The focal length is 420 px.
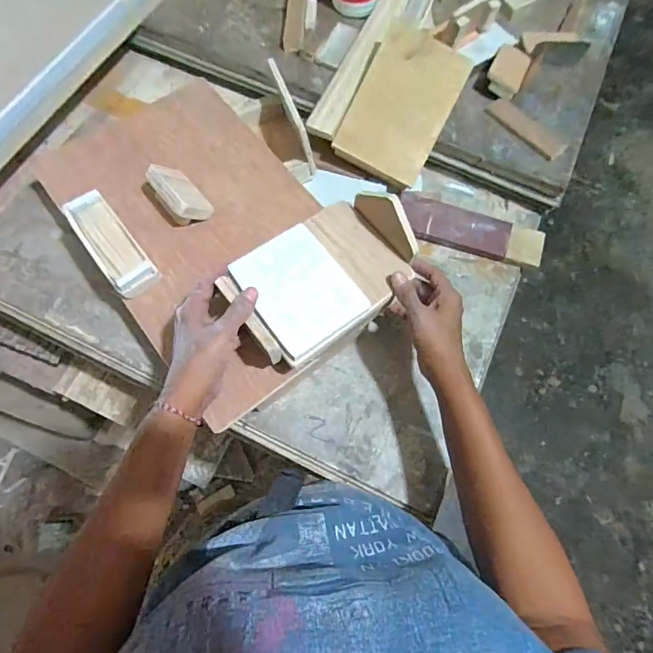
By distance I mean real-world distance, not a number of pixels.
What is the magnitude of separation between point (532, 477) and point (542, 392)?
0.272 m

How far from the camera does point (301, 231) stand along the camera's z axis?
438 mm

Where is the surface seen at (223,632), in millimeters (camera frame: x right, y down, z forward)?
(-51, 151, 207)

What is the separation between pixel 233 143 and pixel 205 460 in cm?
88.8

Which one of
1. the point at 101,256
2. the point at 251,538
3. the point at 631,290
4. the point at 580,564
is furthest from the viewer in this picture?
the point at 631,290

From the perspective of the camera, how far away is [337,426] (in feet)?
1.589

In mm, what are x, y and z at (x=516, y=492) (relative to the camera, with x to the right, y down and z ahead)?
(156, 136, 345)

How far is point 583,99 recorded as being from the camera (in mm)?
624

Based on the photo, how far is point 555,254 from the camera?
1565mm

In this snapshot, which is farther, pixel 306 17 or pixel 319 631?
pixel 306 17

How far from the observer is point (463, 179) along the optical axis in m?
0.596

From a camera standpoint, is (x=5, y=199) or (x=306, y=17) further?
(x=306, y=17)

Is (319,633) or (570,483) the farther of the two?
(570,483)

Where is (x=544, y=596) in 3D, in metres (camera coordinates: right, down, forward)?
(0.161, 0.199, 0.310)

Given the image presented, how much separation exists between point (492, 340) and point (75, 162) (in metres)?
0.563

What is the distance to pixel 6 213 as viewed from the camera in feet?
1.815

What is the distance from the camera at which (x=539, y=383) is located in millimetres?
1398

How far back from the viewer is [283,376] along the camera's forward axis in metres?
0.444

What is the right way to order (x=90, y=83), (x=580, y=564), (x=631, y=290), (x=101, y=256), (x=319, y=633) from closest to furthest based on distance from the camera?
(x=319, y=633)
(x=101, y=256)
(x=90, y=83)
(x=580, y=564)
(x=631, y=290)

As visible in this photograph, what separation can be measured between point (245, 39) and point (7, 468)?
130.2 cm

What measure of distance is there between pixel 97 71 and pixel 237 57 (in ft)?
0.646

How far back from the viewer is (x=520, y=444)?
4.285ft

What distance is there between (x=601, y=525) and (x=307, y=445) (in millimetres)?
1211
